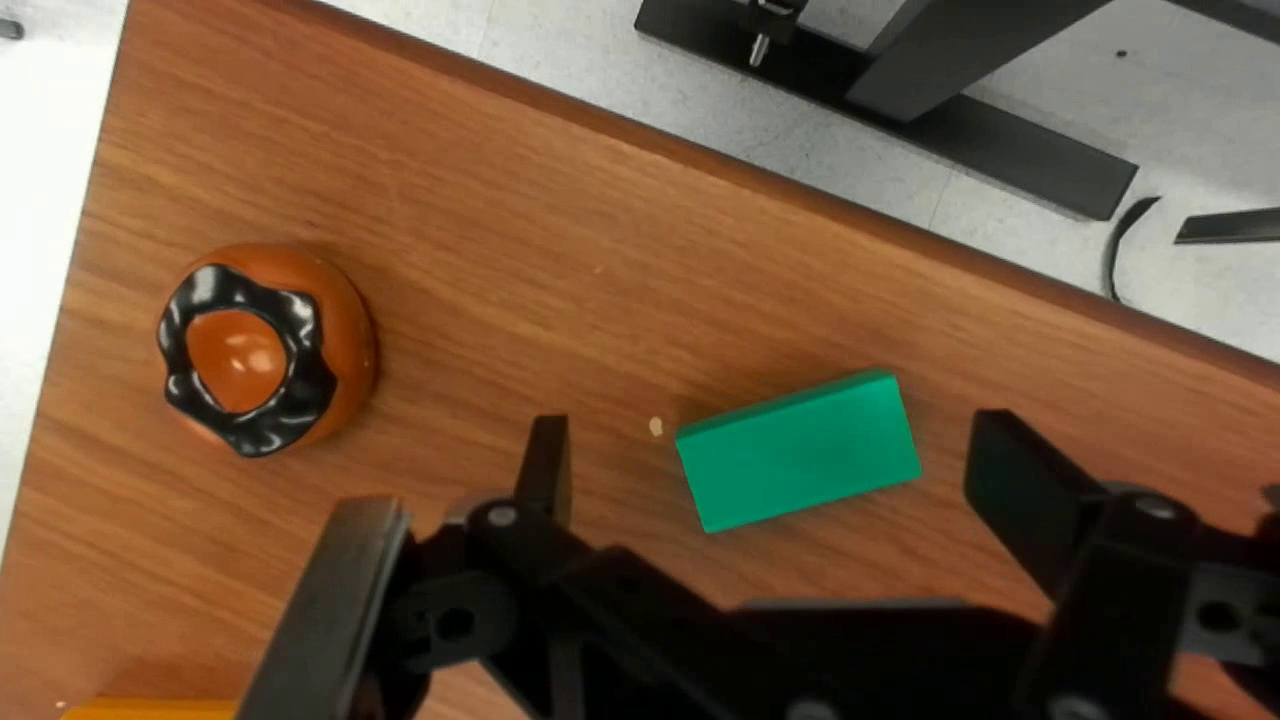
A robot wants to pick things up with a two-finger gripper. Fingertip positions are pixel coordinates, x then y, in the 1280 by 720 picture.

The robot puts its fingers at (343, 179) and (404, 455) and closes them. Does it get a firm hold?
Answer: No

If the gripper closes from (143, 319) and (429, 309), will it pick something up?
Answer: Yes

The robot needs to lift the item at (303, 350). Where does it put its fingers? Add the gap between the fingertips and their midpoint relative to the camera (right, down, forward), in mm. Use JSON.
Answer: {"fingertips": [[243, 205], [326, 471]], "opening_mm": 82, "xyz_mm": [-106, -6, 218]}

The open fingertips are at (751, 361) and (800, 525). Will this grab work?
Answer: Yes

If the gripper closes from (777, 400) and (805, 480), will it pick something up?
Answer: No

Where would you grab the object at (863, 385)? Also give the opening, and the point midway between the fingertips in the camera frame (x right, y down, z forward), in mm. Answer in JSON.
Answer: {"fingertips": [[765, 355], [817, 523]], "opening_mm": 51, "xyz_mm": [42, 22, 208]}

